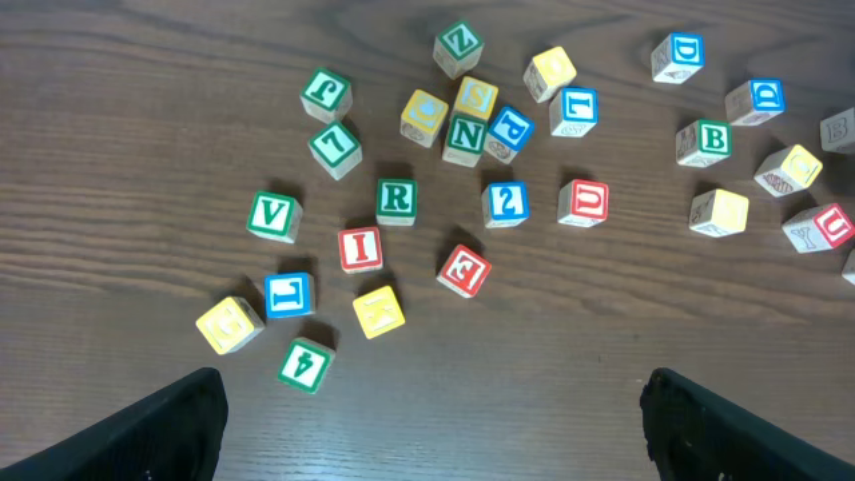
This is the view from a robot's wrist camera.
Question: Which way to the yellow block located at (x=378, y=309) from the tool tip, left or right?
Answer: Left!

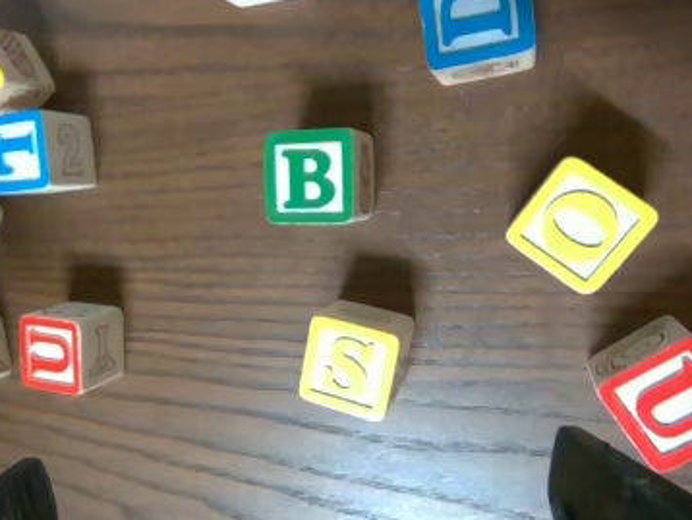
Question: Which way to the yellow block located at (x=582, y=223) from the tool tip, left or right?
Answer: Right!

